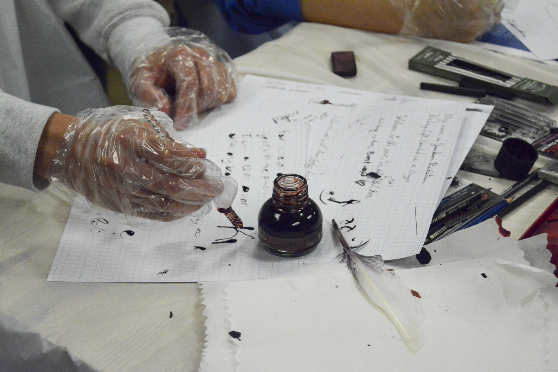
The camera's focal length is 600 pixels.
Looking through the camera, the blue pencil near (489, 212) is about 52.7 cm away.
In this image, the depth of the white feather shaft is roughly 45.7 cm.
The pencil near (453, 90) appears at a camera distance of 70.9 cm.
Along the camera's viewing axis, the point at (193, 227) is 54.3 cm out.
